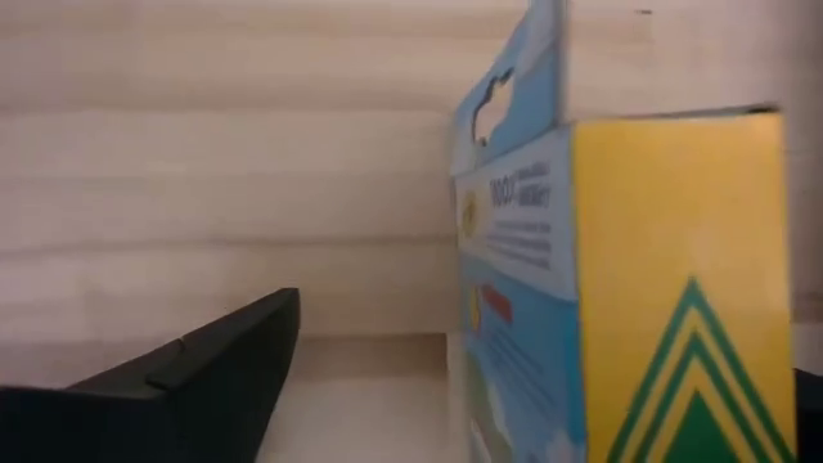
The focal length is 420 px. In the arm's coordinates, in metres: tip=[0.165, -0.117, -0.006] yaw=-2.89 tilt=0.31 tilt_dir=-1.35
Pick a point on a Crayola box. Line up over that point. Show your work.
Crayola box: pixel (621, 211)
Going straight down, the gripper lands at: (444, 297)
Gap right in the picture: about 0.013 m
Gap up in the picture: about 0.025 m
Picture right, in the arm's axes = (cos(yaw), sin(yaw)) = (cos(-2.89), sin(-2.89)) = (-0.969, -0.249)
Picture up, in the arm's axes = (-sin(yaw), cos(yaw)) = (0.249, -0.969)
Move = gap right * picture right + gap up * picture up = 0.013 * (-0.969, -0.249) + 0.025 * (0.249, -0.969) = (-0.006, -0.027) m
Target = tip + move = (0.165, -0.117) + (-0.006, -0.027) = (0.159, -0.144) m
Length of the move = sqrt((-0.006)^2 + (-0.027)^2) = 0.028 m
Lined up to begin with (within 0.02 m)? 0.028 >= 0.02, so no
